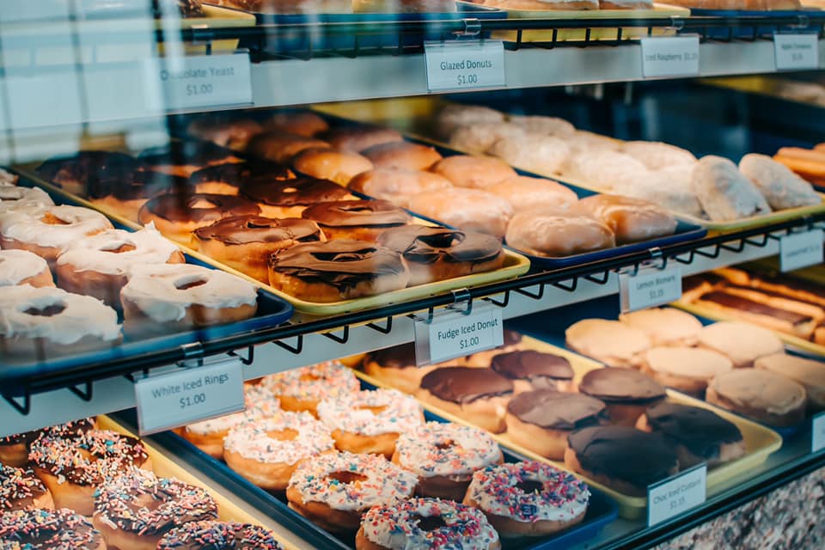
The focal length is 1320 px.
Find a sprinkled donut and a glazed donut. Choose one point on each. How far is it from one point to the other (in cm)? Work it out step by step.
Sprinkled donut: at (346, 487), depth: about 97.1 cm
Glazed donut: at (338, 270), depth: about 84.1 cm
Gap across the image: about 16.0 cm
Depth gap = 97.1 - 84.1 = 13.0 cm
Straight-line distance = sqrt(gap across the image^2 + depth gap^2) = sqrt(16.0^2 + 13.0^2) = 20.6 cm
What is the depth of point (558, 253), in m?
0.954
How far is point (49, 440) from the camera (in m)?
0.977
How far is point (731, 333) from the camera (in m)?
1.251
